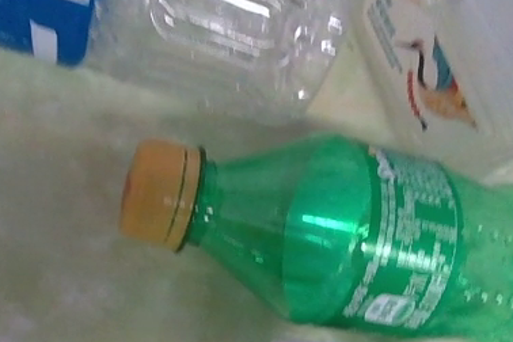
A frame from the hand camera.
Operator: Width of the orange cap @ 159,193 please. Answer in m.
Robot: approx. 0.020 meters
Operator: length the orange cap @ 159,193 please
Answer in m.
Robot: approx. 0.028 meters
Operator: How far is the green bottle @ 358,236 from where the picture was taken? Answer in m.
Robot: approx. 0.143 meters
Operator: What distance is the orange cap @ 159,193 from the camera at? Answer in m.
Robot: approx. 0.142 meters
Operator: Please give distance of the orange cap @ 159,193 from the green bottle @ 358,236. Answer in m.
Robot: approx. 0.055 meters
